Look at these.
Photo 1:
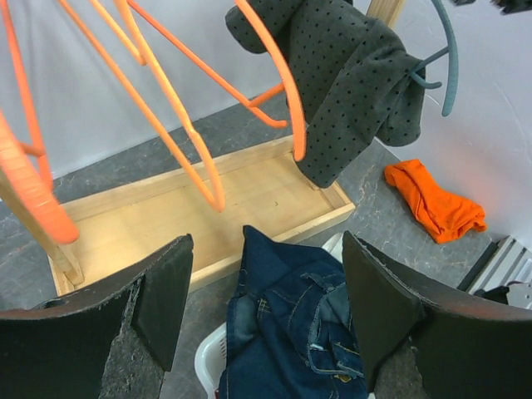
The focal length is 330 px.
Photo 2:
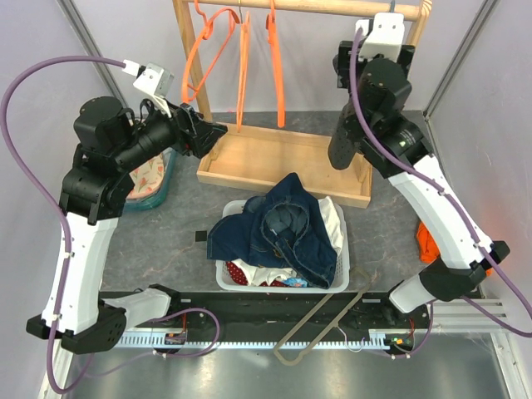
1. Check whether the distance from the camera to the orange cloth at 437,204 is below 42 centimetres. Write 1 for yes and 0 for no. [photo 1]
0
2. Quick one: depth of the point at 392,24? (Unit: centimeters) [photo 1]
It's about 46.6 centimetres away.
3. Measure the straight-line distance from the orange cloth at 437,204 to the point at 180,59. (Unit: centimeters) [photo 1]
~67.6 centimetres
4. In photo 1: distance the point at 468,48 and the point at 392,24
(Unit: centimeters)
34.1 centimetres
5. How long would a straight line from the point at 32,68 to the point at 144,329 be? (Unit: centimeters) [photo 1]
It comes to 59.4 centimetres.
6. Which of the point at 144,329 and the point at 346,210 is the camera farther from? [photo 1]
My answer is the point at 346,210.
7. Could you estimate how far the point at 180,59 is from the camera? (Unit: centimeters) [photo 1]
68.8 centimetres or so.
